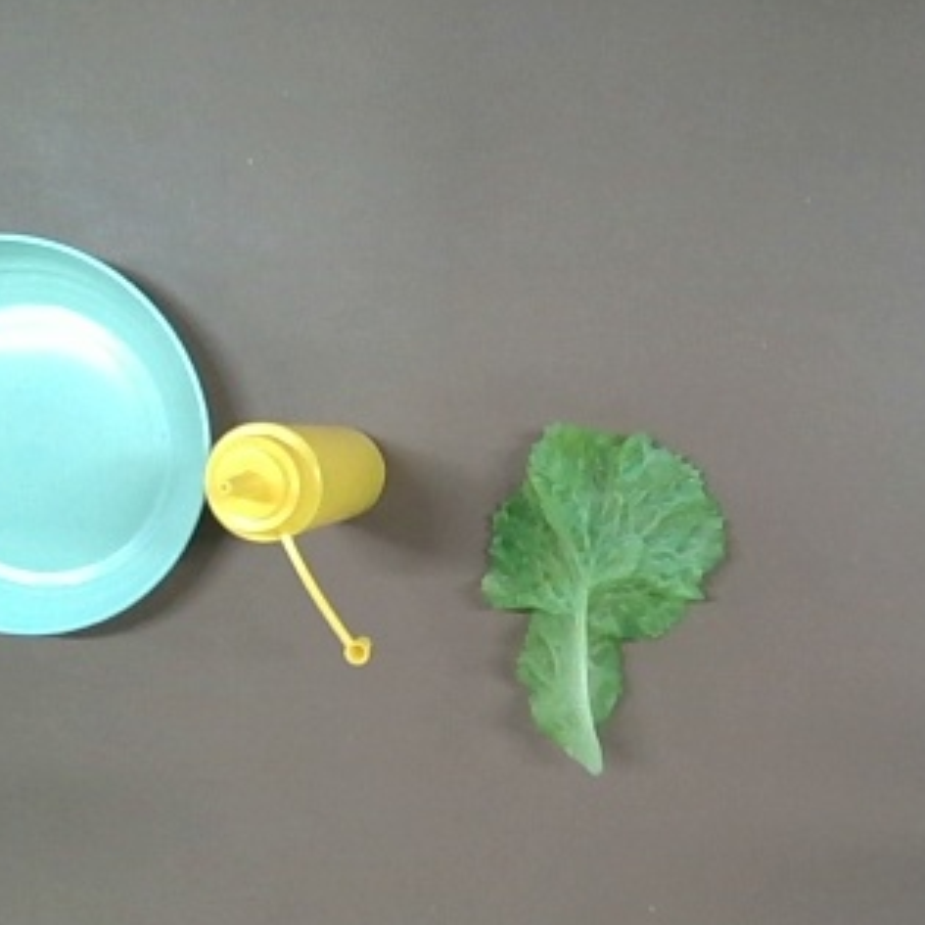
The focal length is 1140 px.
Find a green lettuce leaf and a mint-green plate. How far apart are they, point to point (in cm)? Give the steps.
Green lettuce leaf: pixel (612, 532), depth: about 57.7 cm
Mint-green plate: pixel (10, 400), depth: about 58.0 cm
Difference across the image: about 31.7 cm
Depth difference = 58.0 - 57.7 = 0.3 cm
Distance = sqrt(difference across the image^2 + depth difference^2) = sqrt(31.7^2 + 0.3^2) = 31.7 cm
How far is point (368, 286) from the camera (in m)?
0.573
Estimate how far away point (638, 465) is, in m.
0.577
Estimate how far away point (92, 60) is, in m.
0.556
